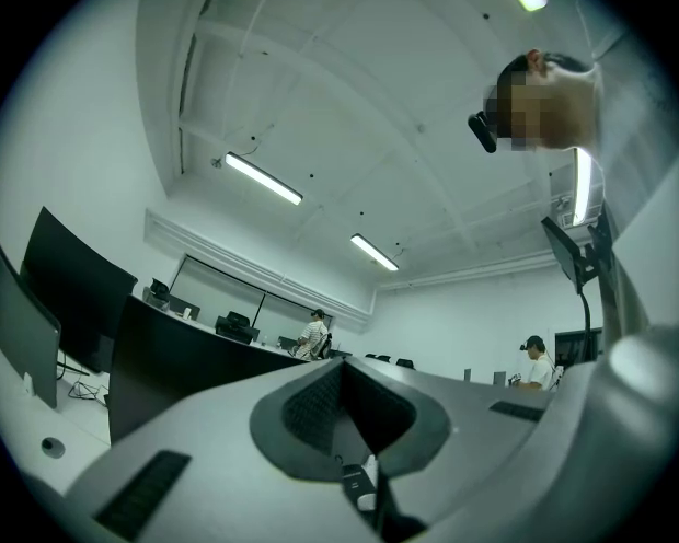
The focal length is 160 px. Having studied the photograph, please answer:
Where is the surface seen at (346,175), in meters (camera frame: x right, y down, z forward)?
(0.105, -1.435, 2.279)

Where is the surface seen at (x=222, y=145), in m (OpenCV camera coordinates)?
(-1.875, -2.054, 1.965)

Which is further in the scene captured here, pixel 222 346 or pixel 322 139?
pixel 322 139

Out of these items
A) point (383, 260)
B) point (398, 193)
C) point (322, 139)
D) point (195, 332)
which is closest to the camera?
point (195, 332)

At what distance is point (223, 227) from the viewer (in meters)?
2.810

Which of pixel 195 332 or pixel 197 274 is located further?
pixel 197 274

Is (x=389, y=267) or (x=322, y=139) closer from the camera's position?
(x=322, y=139)

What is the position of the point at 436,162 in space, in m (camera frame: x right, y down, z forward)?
(1.244, -1.414, 1.738)

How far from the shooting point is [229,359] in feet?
0.778

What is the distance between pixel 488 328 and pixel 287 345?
3778mm

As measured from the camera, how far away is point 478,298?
8.505ft

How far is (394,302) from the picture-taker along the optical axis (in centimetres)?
398.2

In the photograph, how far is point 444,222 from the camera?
8.333 ft

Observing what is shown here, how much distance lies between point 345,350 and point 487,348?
3128 millimetres

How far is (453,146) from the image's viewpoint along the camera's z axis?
1.478 m

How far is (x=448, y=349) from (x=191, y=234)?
5113 mm

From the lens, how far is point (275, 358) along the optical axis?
0.910 feet

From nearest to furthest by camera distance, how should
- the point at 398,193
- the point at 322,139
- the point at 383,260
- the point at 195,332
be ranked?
1. the point at 195,332
2. the point at 322,139
3. the point at 398,193
4. the point at 383,260

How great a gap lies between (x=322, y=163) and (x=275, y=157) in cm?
76.7

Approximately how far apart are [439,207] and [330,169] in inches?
70.63

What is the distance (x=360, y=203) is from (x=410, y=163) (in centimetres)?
105.8

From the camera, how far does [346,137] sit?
1.760 meters

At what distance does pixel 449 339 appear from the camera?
270.2 cm
